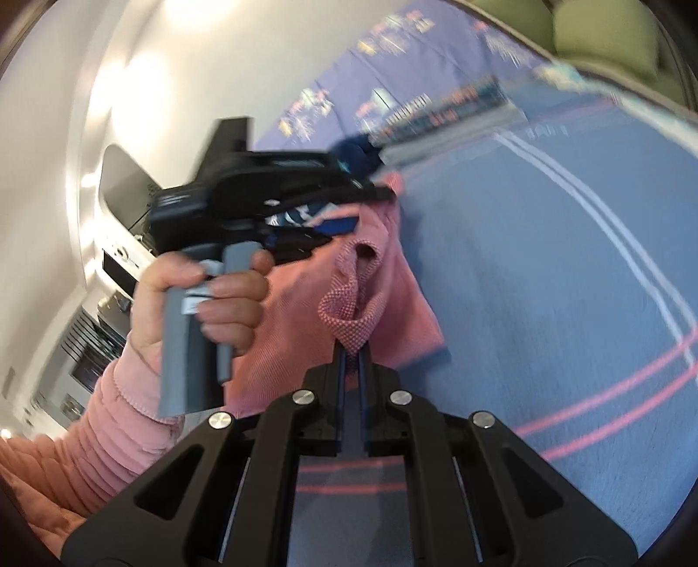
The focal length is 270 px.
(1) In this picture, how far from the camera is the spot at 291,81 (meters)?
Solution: 1.137 meters
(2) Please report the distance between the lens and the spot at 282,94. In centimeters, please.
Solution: 119.2 centimeters
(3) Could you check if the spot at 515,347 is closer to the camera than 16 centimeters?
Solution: yes
